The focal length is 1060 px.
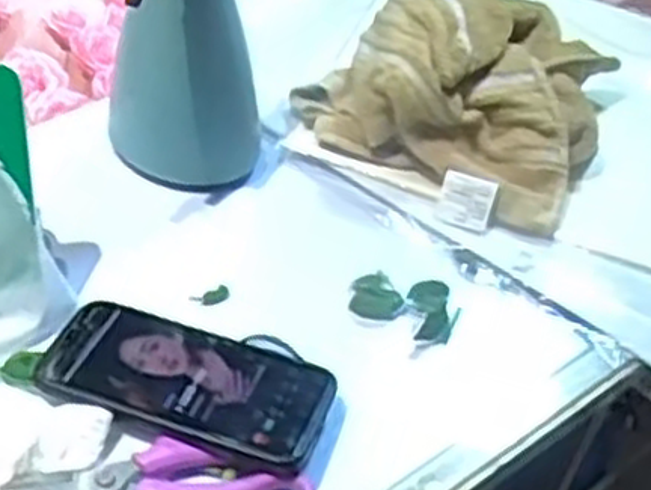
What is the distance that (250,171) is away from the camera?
73.8cm

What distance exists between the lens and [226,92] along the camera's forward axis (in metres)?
0.684

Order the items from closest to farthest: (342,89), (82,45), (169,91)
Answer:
(169,91), (342,89), (82,45)

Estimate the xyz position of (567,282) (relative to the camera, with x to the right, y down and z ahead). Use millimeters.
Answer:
(150, 24, 670)

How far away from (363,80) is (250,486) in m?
0.289

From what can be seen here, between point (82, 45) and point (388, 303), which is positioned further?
point (82, 45)

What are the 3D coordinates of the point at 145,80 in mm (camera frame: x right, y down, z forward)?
(-115, -105, 671)

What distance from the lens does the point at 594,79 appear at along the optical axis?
2.645 feet

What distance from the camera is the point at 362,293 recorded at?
0.656 meters

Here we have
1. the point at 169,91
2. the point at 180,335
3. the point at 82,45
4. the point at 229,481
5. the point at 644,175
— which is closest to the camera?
the point at 229,481

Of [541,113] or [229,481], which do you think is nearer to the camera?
[229,481]

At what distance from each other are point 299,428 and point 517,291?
192 mm

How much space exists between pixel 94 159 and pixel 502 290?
310mm

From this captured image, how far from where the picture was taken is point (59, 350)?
595 millimetres

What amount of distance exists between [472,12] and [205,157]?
0.205m

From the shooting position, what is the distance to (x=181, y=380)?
1.900 feet

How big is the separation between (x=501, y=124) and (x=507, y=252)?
92 millimetres

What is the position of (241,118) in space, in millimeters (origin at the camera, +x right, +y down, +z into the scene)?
(-55, -84, 699)

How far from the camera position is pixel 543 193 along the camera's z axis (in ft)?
2.345

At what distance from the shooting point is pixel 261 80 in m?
1.106

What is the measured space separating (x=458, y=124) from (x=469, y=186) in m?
0.043

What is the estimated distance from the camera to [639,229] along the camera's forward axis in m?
0.871

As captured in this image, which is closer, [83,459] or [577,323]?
[83,459]
